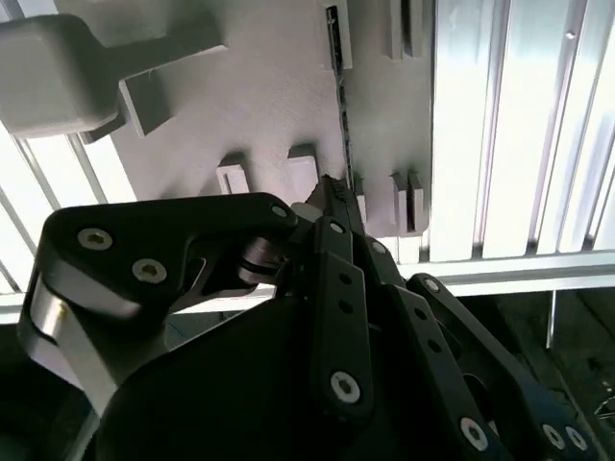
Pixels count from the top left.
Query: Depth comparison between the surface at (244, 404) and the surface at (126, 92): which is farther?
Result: the surface at (126, 92)
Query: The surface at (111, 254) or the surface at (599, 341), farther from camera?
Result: the surface at (599, 341)
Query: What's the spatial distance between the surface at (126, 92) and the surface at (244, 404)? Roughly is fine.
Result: 19 centimetres
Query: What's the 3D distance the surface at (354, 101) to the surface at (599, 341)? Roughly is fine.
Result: 149 centimetres
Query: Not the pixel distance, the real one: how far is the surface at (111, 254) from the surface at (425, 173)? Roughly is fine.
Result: 22 centimetres
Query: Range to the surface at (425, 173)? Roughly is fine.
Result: 25 centimetres
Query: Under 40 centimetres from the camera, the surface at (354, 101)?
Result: yes
